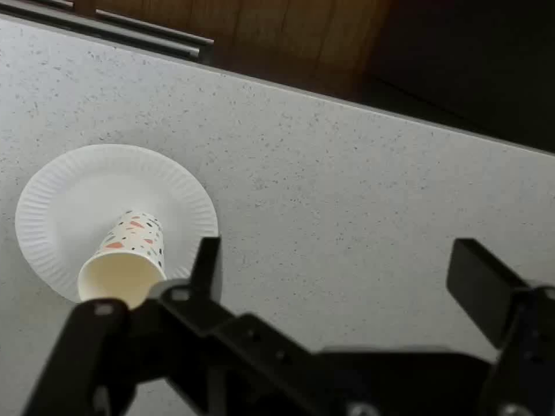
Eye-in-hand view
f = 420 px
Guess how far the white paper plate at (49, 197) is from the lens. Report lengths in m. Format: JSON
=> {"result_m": 0.460}
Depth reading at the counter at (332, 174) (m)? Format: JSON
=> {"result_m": 0.507}
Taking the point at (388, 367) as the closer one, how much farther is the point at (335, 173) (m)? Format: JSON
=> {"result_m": 0.413}
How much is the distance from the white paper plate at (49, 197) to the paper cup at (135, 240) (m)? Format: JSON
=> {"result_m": 0.128}
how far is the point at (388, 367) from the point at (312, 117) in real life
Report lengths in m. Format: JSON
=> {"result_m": 0.405}
